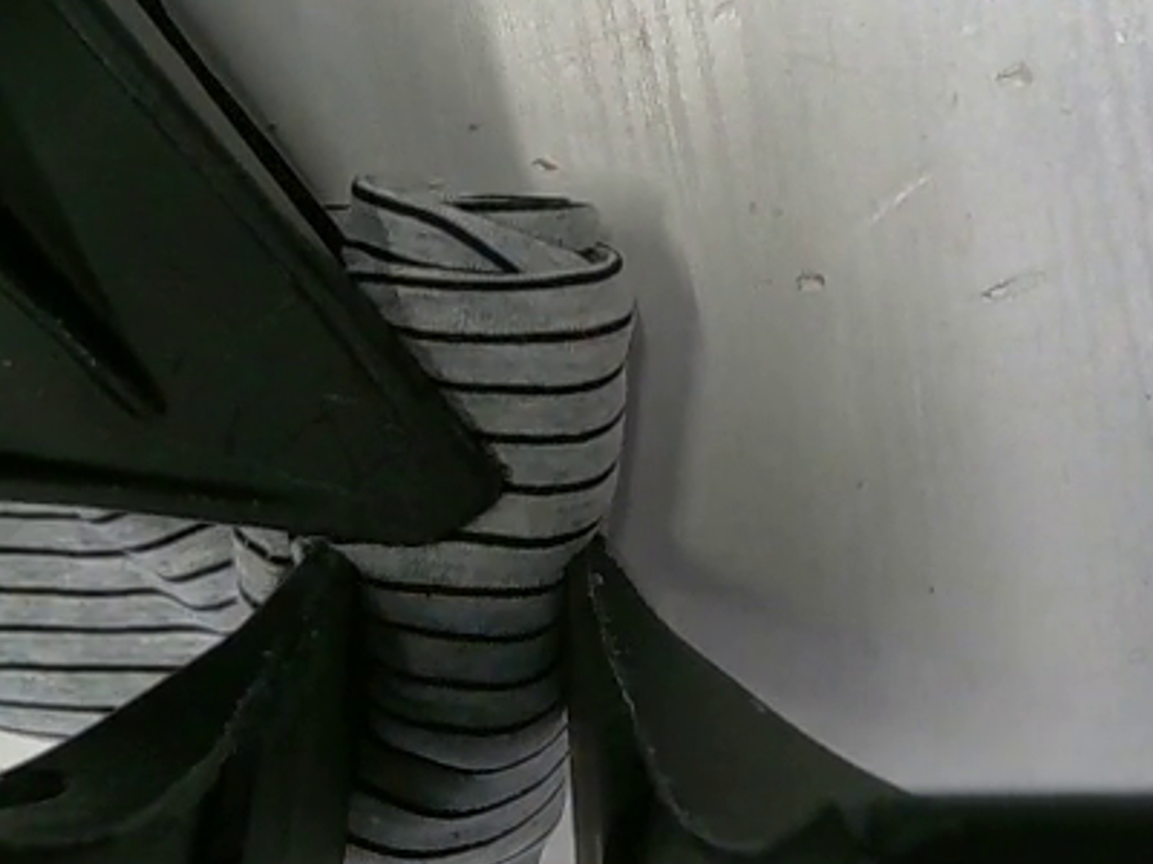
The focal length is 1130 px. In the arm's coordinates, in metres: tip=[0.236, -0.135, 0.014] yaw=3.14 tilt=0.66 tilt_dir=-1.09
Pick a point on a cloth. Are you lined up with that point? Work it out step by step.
Cloth: at (4, 614)
Going straight down, the gripper lands at: (475, 548)
Offset right in the image ≈ -0.082 m
Offset up in the image ≈ -0.024 m
Image right, in the arm's axes = (cos(yaw), sin(yaw)) = (cos(3.14), sin(3.14)) = (-1.000, 0.002)
Image up, in the arm's axes = (-sin(yaw), cos(yaw)) = (-0.002, -1.000)
Move = offset right · image right + offset up · image up = -0.082 · (-1.000, 0.002) + (-0.024) · (-0.002, -1.000) = (0.082, 0.024) m
Goal = tip + move = (0.236, -0.135) + (0.082, 0.024) = (0.318, -0.111) m
Distance to move = √(0.082² + 0.024²) = 0.085 m
Lined up (within 0.02 m)? 0.085 ≥ 0.02, so no
